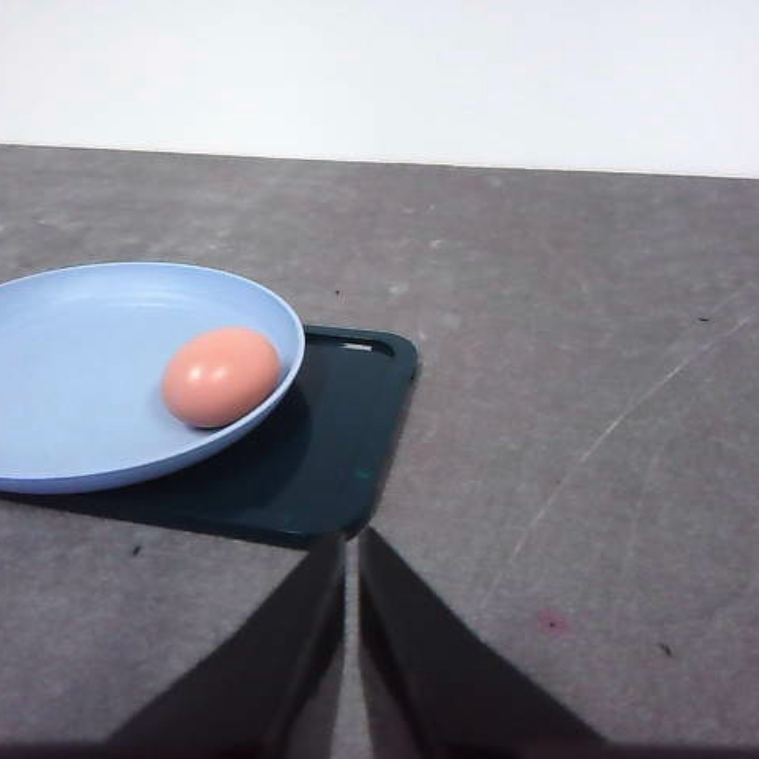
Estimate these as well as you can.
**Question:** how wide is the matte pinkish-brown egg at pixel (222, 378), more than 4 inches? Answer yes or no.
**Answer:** no

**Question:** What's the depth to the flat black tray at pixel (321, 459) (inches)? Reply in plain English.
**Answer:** Estimated at 12.6 inches.

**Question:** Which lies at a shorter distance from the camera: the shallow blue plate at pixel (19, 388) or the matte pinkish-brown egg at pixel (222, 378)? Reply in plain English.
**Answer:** The closer one is the matte pinkish-brown egg.

